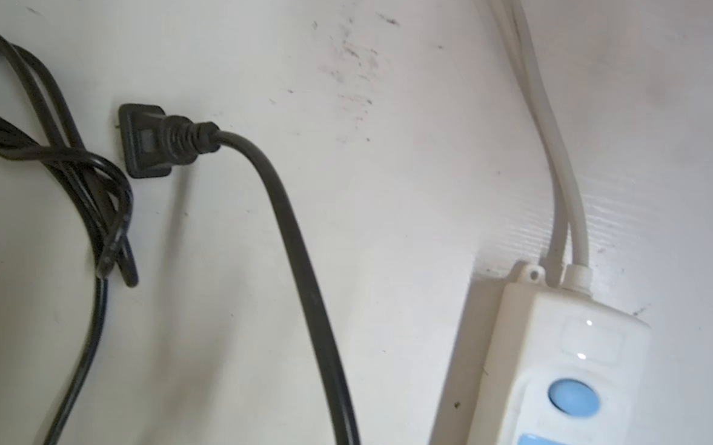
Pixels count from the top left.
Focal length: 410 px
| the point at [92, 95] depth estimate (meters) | 0.178 |
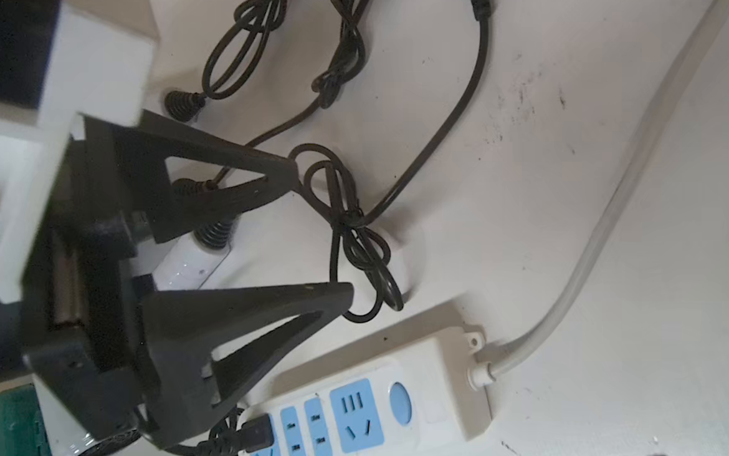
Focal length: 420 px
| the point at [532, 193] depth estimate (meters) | 0.202 |
